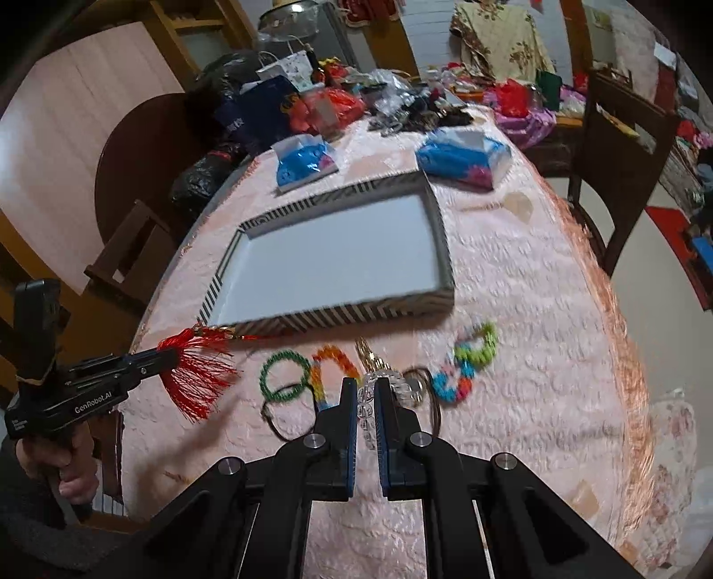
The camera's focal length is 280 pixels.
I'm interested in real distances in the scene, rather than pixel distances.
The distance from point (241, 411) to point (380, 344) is 6.8 inches.
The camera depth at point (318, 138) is 19.0 inches.
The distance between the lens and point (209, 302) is 14.1 inches.
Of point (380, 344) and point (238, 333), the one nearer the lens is point (380, 344).
